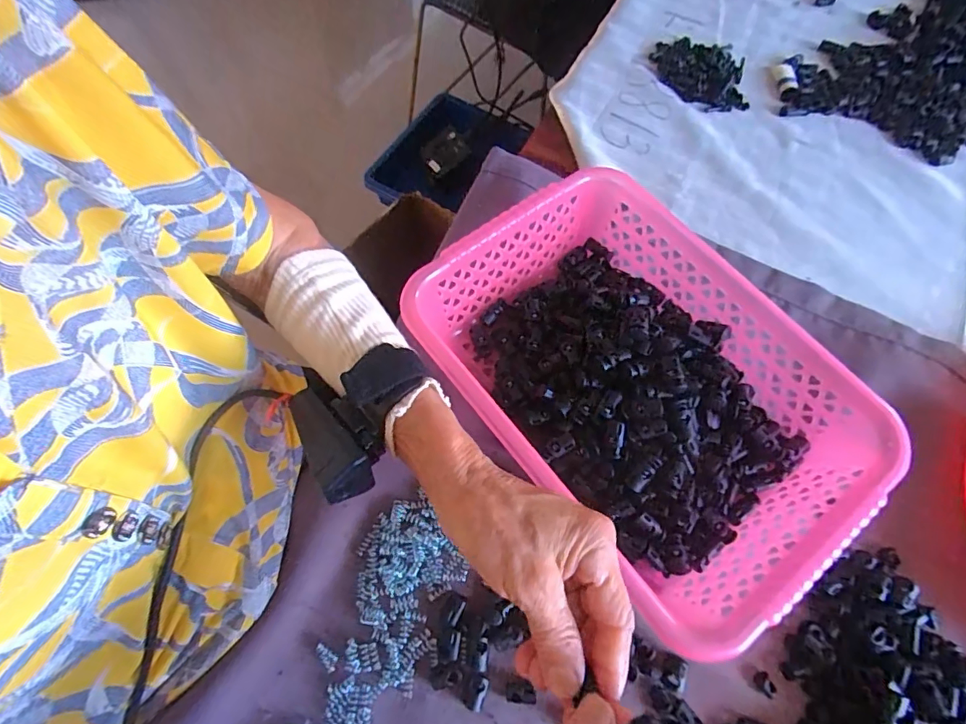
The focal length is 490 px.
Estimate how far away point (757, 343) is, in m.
0.32
